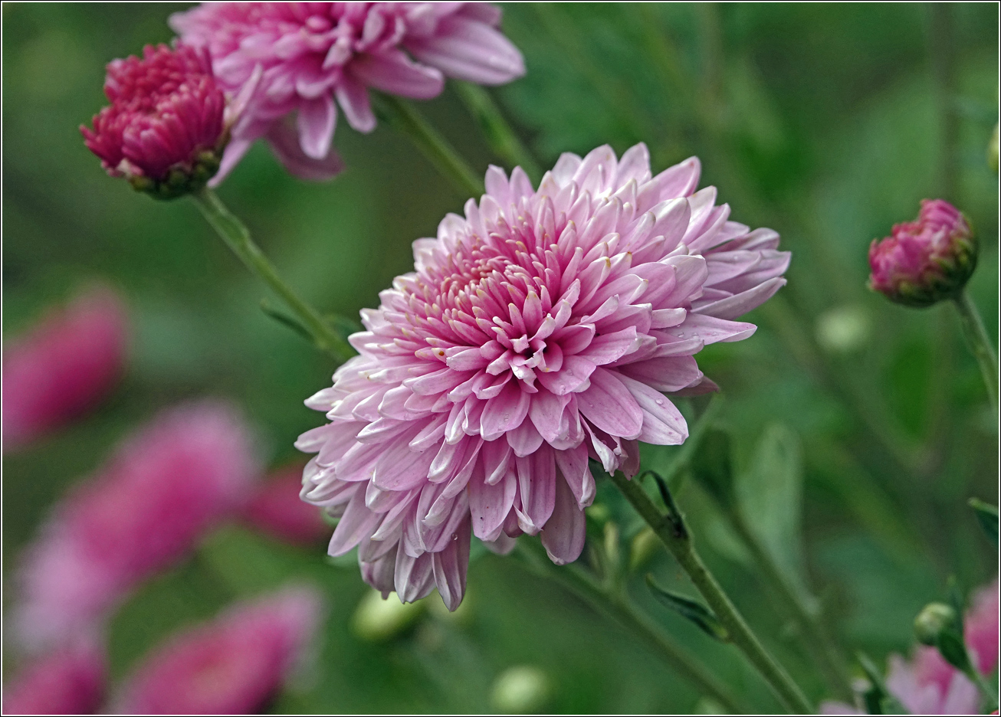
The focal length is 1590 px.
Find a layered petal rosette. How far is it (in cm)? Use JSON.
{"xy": [530, 364], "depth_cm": 19.2}
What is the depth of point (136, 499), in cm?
38.4
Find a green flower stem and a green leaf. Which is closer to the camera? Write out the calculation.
Green flower stem: pixel (713, 596), depth ≈ 19.9 cm
Green leaf: pixel (777, 499), depth ≈ 26.0 cm
Comparison: 19.9 < 26.0
Closer to the camera: green flower stem
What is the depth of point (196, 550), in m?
0.388
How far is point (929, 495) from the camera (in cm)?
31.2
